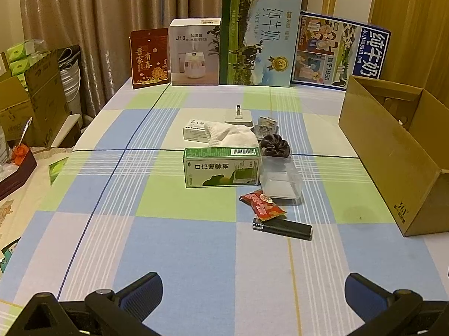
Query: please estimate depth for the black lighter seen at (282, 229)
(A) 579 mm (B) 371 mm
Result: B
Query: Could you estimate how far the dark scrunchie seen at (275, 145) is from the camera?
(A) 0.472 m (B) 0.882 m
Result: A
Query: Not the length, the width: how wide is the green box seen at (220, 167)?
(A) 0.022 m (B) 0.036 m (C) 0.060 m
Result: C
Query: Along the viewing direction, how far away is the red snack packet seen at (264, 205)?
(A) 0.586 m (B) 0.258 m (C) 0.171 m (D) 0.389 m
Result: D
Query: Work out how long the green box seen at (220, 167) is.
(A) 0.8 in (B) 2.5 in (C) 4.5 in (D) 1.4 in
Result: C
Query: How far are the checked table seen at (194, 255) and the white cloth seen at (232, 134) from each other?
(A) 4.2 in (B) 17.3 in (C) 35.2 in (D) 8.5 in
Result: D
